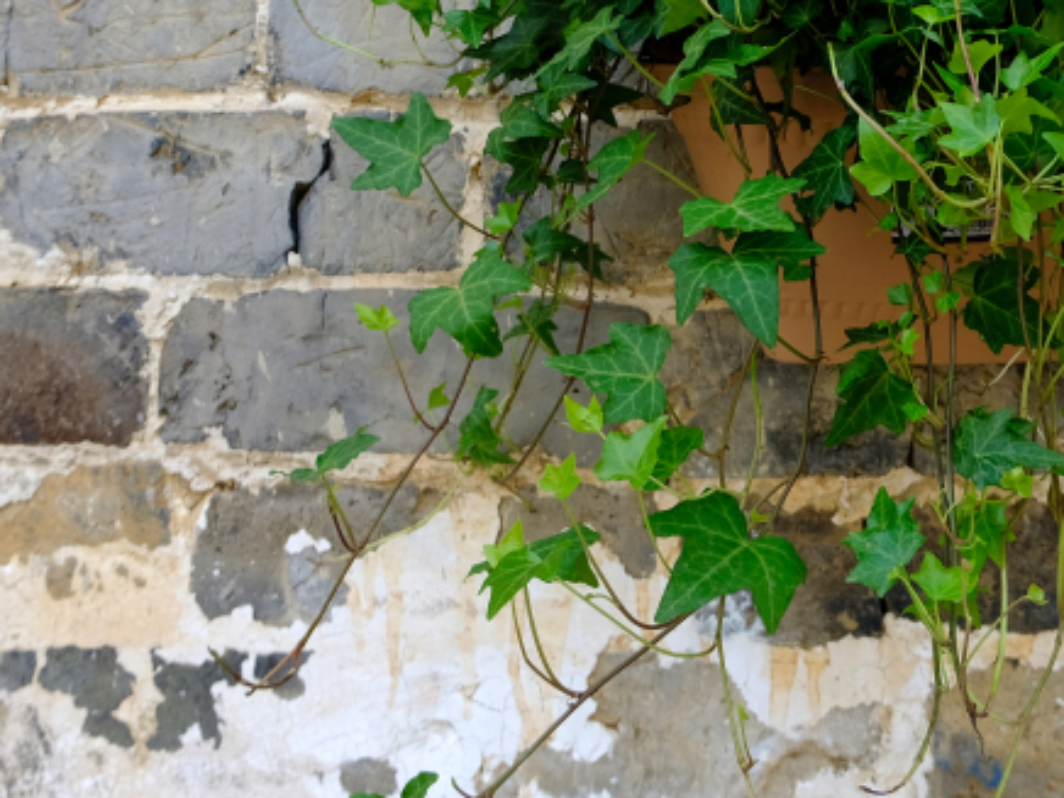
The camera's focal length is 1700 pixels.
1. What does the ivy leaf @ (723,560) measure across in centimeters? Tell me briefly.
About 6.7 centimeters.
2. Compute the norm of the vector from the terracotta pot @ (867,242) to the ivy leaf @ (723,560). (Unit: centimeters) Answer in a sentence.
My estimate is 16.5 centimeters.
